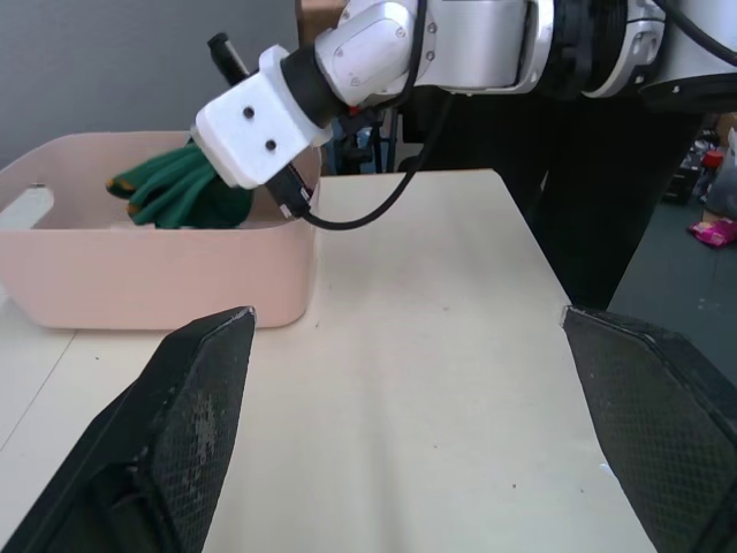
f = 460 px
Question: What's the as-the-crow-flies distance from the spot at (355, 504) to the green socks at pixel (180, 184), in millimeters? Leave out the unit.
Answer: 250

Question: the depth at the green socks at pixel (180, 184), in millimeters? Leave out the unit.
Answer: 333

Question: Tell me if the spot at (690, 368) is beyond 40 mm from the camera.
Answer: yes

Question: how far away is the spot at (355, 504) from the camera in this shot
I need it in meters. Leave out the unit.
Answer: 0.248

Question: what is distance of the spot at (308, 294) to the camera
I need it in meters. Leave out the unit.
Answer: 0.369

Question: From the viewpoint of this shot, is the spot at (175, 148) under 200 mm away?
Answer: no

